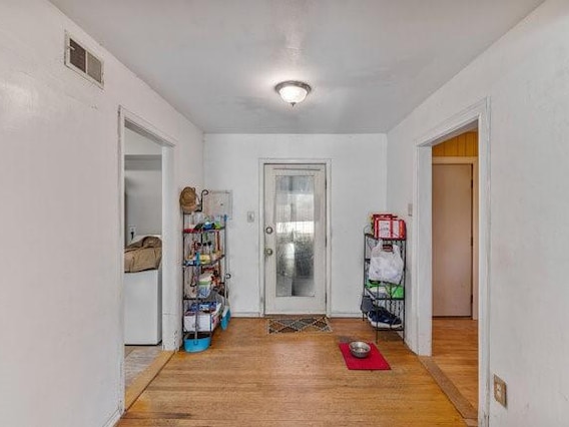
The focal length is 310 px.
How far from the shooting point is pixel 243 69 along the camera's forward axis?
7.06 ft

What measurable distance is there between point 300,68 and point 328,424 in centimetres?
237

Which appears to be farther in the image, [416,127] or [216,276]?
[216,276]

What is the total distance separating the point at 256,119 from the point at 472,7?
2239 mm

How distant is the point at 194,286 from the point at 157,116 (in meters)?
1.67

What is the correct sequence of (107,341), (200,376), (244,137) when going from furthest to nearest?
1. (244,137)
2. (200,376)
3. (107,341)

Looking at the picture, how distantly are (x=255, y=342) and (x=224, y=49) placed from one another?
2.70 meters

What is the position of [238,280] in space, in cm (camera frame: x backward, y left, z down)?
(-400, 58, 85)

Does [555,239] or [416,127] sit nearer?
[555,239]

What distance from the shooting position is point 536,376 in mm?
1476

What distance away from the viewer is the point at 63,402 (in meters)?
1.57

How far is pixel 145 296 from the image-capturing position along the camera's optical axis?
3130 millimetres

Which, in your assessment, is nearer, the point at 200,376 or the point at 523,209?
the point at 523,209

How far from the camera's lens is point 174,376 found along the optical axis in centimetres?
262

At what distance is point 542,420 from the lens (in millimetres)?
1437

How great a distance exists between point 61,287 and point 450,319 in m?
4.04

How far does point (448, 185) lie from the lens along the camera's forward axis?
3.86 meters

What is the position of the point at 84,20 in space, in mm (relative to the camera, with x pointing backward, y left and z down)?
(-1622, 1022, -986)

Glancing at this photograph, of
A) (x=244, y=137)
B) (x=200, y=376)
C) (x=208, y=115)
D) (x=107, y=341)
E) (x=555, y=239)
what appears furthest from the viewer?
(x=244, y=137)

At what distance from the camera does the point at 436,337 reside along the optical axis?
11.1ft

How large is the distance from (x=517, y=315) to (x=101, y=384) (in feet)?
7.83

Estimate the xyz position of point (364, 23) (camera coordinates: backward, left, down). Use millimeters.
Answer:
(-1606, -413, -982)

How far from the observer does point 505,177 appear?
5.61 ft
